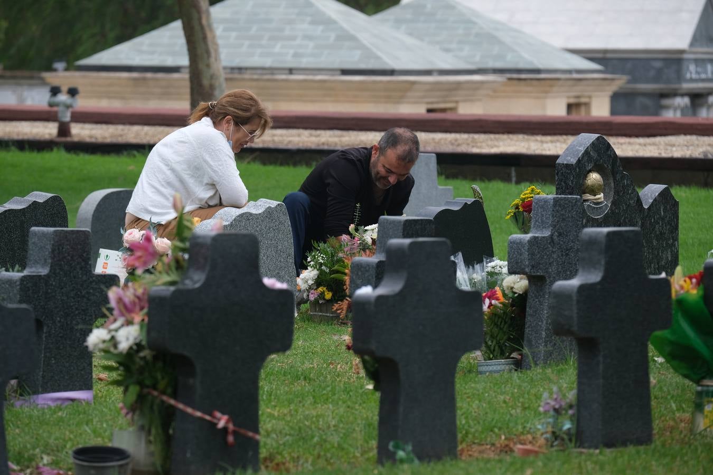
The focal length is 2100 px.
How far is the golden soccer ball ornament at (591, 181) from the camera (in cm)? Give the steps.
Endpoints: (593, 170), (593, 195)
Actual span ~ 14.2 cm
Span in pixels = 195 - 170 = 25 px
Distance from the camera = focal length * actual span / span in pixels = 2100 * 14.2 / 25 = 1192.8 cm
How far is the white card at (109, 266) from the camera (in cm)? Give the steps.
Endpoints: (95, 267), (127, 274)
Actual span ~ 19.1 cm
Span in pixels = sqrt((127 - 95)**2 + (274 - 267)**2) = 33 px
Distance from the camera = focal length * actual span / span in pixels = 2100 * 19.1 / 33 = 1215.5 cm
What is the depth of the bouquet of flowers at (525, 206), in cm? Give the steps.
Endpoints: (535, 185), (517, 229)
Actual span ~ 29.8 cm
Span in pixels = sqrt((535 - 517)**2 + (229 - 185)**2) = 48 px
Distance from the camera = focal length * actual span / span in pixels = 2100 * 29.8 / 48 = 1303.8 cm
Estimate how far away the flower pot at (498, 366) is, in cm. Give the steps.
Endpoints: (477, 368), (518, 365)
Actual span ~ 21.5 cm
Span in pixels = sqrt((518 - 477)**2 + (368 - 365)**2) = 41 px
Distance from the camera = focal length * actual span / span in pixels = 2100 * 21.5 / 41 = 1101.2 cm
